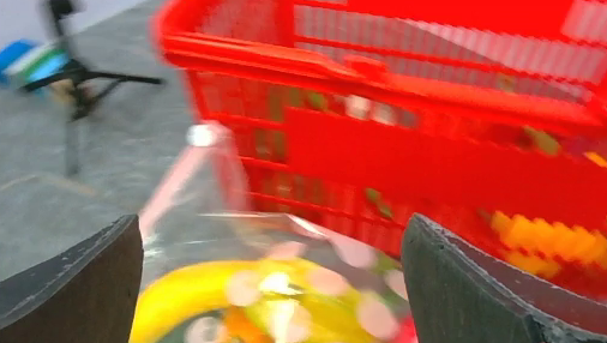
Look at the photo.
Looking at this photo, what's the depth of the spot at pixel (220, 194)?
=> 42.9 cm
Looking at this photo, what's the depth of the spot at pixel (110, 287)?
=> 11.7 cm
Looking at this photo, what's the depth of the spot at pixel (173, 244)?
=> 41.3 cm
